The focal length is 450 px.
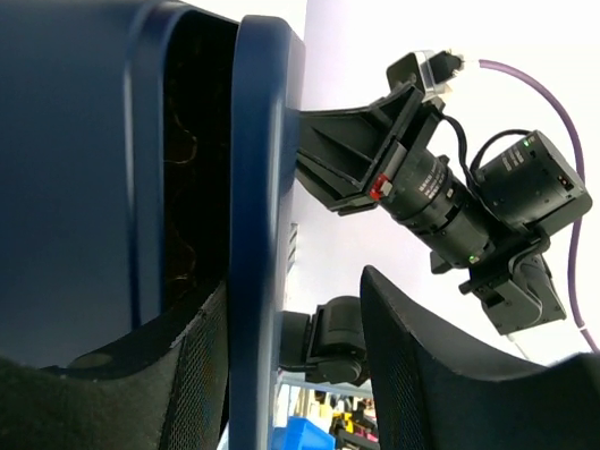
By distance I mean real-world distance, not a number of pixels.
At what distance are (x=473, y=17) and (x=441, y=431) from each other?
72.3cm

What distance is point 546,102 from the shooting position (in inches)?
26.23

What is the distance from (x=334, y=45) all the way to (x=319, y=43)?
0.02m

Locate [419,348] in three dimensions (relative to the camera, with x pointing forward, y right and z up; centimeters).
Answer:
(8.2, 2.2, -2.3)

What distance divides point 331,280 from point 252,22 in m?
0.72

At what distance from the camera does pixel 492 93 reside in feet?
2.23

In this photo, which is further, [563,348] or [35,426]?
[563,348]

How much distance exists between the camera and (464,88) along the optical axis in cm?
68.4

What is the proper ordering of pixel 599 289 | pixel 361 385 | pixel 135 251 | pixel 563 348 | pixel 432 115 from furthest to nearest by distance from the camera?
pixel 599 289 > pixel 361 385 > pixel 563 348 > pixel 432 115 > pixel 135 251

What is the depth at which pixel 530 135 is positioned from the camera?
1.009 feet

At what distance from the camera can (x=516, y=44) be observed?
2.153 ft

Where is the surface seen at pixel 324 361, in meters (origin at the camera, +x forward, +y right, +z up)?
(0.454, 0.025, -0.139)

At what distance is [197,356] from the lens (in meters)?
0.10

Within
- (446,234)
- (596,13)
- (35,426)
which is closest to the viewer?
(35,426)

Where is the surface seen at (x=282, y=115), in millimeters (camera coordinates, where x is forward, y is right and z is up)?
(113, -4, 28)

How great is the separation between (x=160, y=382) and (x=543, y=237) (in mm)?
328

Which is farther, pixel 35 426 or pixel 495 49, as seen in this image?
pixel 495 49

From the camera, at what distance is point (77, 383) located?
0.04 meters

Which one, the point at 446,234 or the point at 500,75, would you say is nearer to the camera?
the point at 446,234

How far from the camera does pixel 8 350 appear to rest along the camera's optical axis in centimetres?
12.9

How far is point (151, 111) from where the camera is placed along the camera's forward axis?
0.331 ft

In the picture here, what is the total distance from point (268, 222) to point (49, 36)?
0.219ft

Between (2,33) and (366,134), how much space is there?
24.8 centimetres
